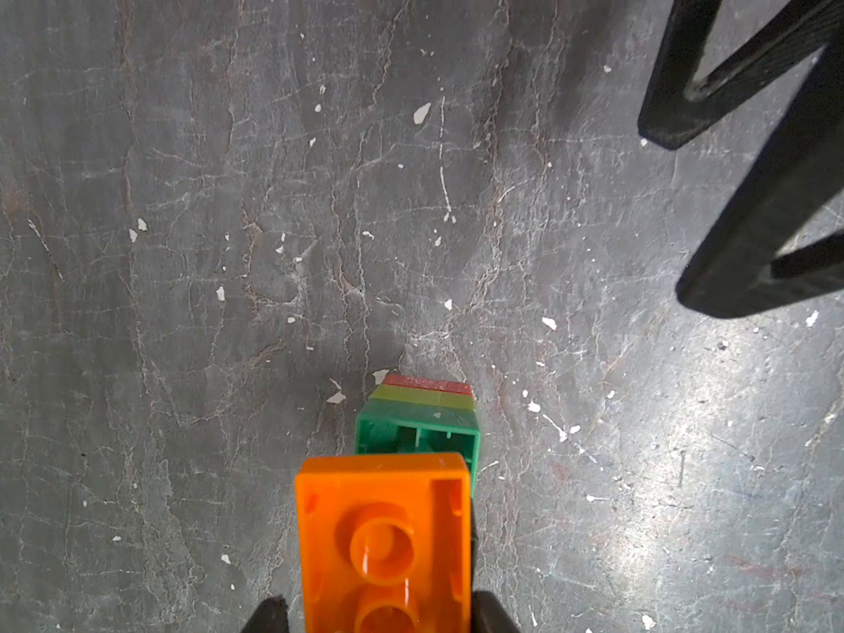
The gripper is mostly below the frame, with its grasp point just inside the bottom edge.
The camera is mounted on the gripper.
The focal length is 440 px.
How distant is the orange brick at pixel (388, 615) from the gripper fingertips? Roughly is fine.
Answer: The gap between the jaw tips and the orange brick at pixel (388, 615) is about 1 centimetre.
